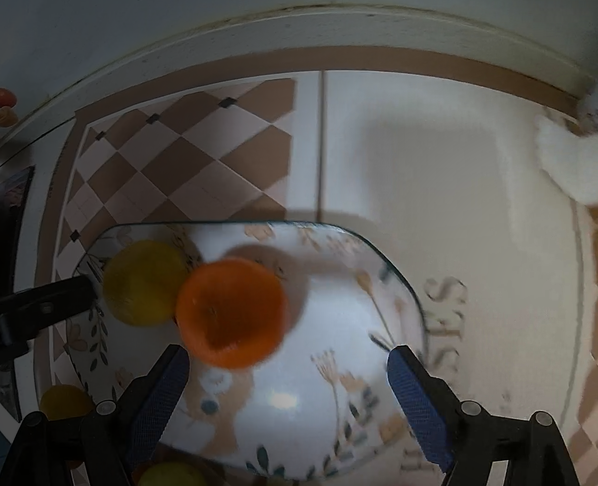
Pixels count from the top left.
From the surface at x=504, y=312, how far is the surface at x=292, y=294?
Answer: about 151 millimeters
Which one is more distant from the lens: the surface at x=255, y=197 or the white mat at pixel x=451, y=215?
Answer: the surface at x=255, y=197
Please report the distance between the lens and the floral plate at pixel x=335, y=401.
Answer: about 159 millimeters
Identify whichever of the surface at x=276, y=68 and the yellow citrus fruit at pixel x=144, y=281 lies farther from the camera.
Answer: the surface at x=276, y=68
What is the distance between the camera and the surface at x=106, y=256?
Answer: about 201 millimeters
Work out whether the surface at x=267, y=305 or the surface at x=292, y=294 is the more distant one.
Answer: the surface at x=292, y=294
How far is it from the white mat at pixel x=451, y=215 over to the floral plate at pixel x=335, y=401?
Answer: about 146 millimeters
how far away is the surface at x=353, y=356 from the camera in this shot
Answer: about 163 millimeters
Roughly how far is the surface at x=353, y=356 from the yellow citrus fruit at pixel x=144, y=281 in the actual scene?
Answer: about 133 millimeters
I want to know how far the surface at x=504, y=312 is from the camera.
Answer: about 158 millimeters
